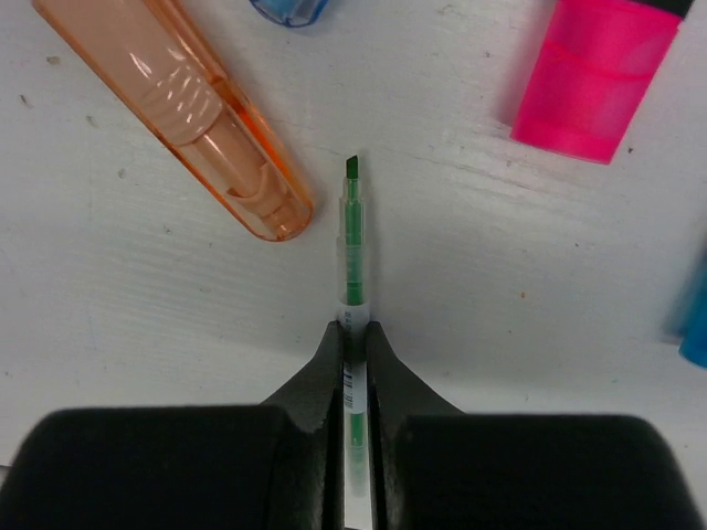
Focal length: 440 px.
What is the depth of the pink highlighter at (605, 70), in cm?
9.3
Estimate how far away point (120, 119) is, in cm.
11.9
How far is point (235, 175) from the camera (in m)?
0.112
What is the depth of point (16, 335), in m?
0.160
